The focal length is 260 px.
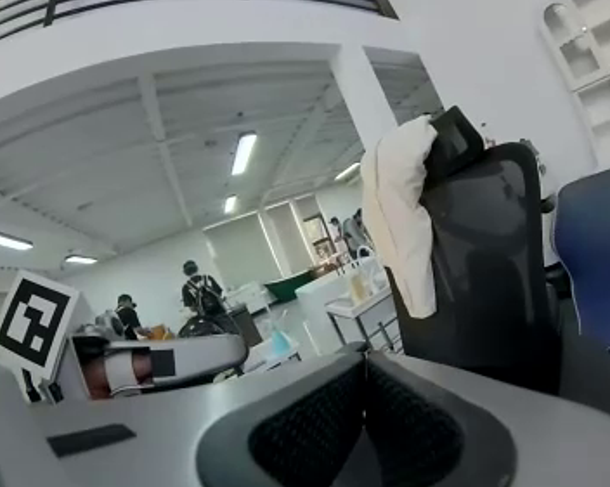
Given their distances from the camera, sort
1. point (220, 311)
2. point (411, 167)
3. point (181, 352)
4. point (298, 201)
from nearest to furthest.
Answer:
point (181, 352)
point (411, 167)
point (220, 311)
point (298, 201)

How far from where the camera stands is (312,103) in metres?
3.091

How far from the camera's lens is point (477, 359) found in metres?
0.580

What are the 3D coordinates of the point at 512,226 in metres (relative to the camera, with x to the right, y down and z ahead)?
(0.459, -0.033, 0.468)

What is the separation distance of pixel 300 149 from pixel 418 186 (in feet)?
12.238

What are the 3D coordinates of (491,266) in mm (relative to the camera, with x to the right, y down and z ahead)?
(435, 61, 518)

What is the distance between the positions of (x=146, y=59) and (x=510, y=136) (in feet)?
8.830

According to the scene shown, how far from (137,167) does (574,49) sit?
432.3cm

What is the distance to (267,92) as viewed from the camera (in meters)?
2.576

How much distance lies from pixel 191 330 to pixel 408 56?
292.7cm

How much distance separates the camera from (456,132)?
1.743 ft

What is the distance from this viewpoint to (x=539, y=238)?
41.9cm

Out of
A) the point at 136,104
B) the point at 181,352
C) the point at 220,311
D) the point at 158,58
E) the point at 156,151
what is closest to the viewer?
the point at 181,352

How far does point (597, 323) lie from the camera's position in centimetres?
57.3

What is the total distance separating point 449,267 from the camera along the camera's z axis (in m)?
0.608

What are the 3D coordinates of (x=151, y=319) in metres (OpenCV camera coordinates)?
(-3.237, 1.587, 5.302)

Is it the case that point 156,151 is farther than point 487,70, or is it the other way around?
point 156,151

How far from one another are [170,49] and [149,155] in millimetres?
1798

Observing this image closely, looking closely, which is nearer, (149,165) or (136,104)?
(136,104)

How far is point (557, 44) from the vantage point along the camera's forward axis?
899 millimetres

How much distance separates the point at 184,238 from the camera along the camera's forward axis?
5674 millimetres

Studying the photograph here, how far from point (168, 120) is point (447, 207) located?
2.750 metres

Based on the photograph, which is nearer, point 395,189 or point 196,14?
point 395,189
